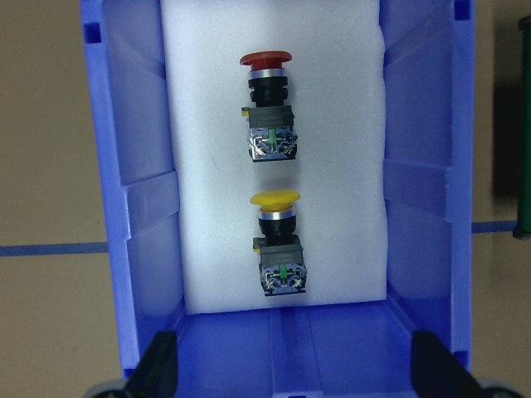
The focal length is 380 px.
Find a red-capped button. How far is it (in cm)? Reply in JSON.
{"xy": [266, 60], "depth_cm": 27.1}
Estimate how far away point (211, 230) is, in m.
0.32
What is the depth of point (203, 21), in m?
0.30
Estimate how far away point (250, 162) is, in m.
0.31
